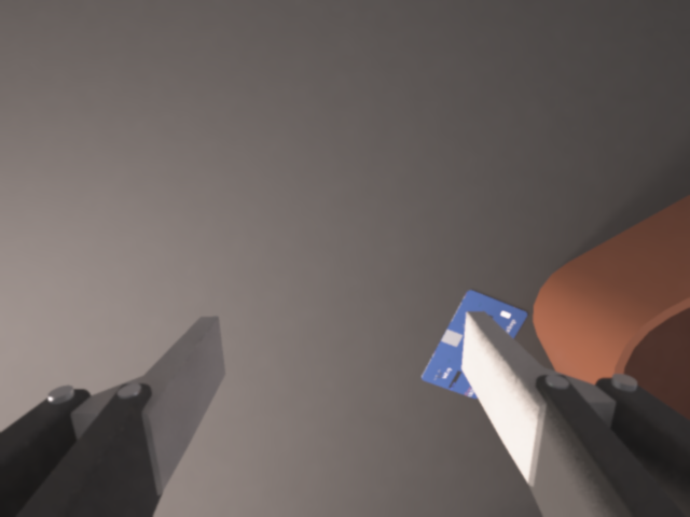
Estimate the distance that separates pixel [202, 283] and the card at pixel [453, 338].
201 mm

I want the one farther from the camera, pixel [268, 43] or the card at pixel [453, 338].
The card at pixel [453, 338]

Relative to pixel [466, 32], how far back does pixel [223, 277] sit?
40 mm

Say the depth of pixel [202, 283].
279 mm

